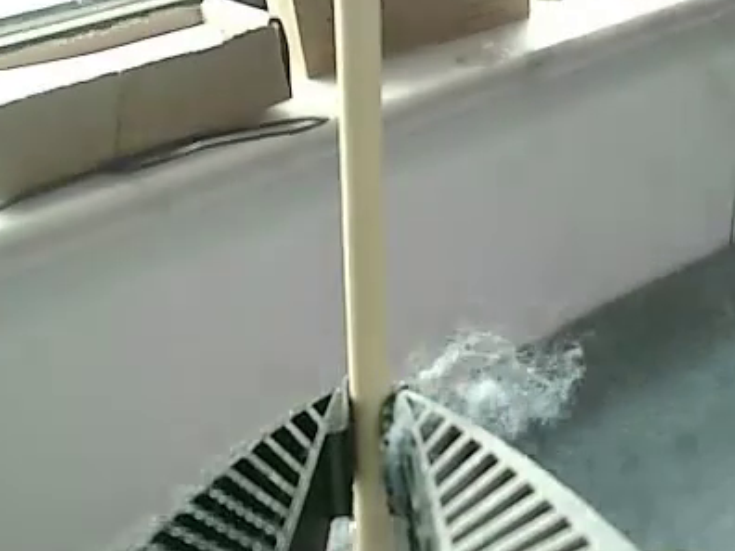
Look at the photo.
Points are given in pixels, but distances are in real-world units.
need distance point [195, 106] to point [212, 145]
Tell me briefly.
About 2.7 centimetres, straight-line.
Order point [535, 51] and point [726, 10] by distance to the camera: which is closest? Tell me briefly.
Point [535, 51] is closer to the camera.
From the camera's viewpoint, is point [212, 145] closer in than point [570, 425]?
Yes.
How far off is point [90, 535] from whoever took this picture? Tell me briefly.
Looks like 60.2 centimetres.
Looking at this photo, would you say point [195, 106] is nearer to the camera than point [420, 128]?
Yes.
